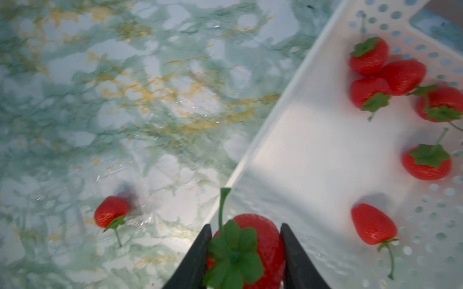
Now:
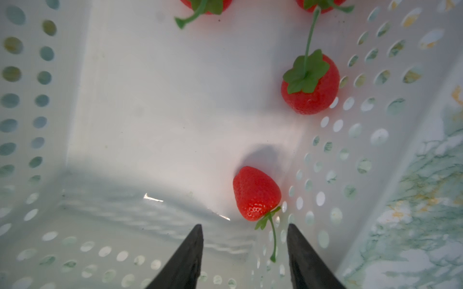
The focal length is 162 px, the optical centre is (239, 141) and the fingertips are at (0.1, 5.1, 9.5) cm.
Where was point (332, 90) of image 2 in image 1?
[446, 169]
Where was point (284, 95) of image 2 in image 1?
[405, 163]
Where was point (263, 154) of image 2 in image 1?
[375, 198]
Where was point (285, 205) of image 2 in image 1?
[397, 240]
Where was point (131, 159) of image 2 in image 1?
[286, 177]
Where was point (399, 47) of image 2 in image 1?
out of view
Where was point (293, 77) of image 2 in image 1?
[418, 155]
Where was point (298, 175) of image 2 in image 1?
[409, 219]
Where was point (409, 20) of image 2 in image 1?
out of view
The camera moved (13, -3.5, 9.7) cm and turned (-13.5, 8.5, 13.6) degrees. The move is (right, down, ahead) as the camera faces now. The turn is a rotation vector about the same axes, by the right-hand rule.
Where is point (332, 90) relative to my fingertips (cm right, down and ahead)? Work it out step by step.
Same point in image 1: (446, 169)
Lens distortion: small
With the camera's turn undone = (446, 169) rotated by (13.5, -8.5, -13.6) degrees = (392, 89)
Disparity in x = 392 - 332 = 60 px
Pixels from centre = 392 - 239 = 153 px
Depth = (focal length · move right - pixels from centre · move ahead) / disparity = (162 · 13 - 153 · 9.7) / 60 = (2106 - 1484.1) / 60 = 621.9 / 60 = 10.4 cm
Right of the camera ≈ 5.9 cm
Down from the camera ≈ -3.1 cm
From the fingertips = (right, down, depth) - fingertips = (5.9, -3.1, 10.4) - (0.1, 5.1, 9.5) = (5.8, -8.2, 0.9) cm
Between the fingers? no
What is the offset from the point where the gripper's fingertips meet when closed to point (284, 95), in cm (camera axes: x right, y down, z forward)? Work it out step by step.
Same point in image 1: (405, 163)
Lens distortion: small
With the camera's turn undone = (405, 163) rotated by (13.5, -8.5, -13.6) degrees = (361, 92)
Disparity in x = 361 - 284 = 77 px
Pixels from centre = 361 - 239 = 122 px
Depth = (focal length · move right - pixels from centre · move ahead) / disparity = (162 · 13 - 122 · 9.7) / 77 = (2106 - 1183.4) / 77 = 922.6 / 77 = 12.0 cm
Right of the camera = (x - centre x) · depth / focal length = (284 - 239) · 12.0 / 162 = 3.3 cm
Down from the camera = (y - centre y) · depth / focal length = (95 - 141) · 12.0 / 162 = -3.4 cm
From the fingertips = (right, down, depth) - fingertips = (3.3, -3.4, 12.0) - (0.1, 5.1, 9.5) = (3.2, -8.5, 2.5) cm
Between the fingers? no
